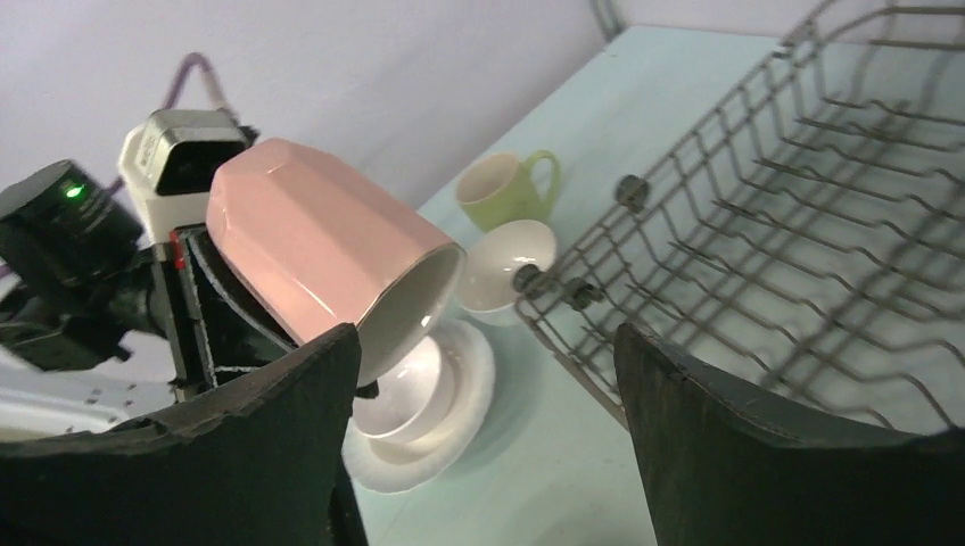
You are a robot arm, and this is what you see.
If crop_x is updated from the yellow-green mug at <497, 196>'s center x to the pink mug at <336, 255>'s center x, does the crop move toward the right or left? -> left
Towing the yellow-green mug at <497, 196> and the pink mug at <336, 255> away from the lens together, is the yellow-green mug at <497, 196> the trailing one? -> no
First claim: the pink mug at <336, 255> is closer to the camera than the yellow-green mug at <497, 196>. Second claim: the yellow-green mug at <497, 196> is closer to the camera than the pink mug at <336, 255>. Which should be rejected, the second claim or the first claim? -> the second claim
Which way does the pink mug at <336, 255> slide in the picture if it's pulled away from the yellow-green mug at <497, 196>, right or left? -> left
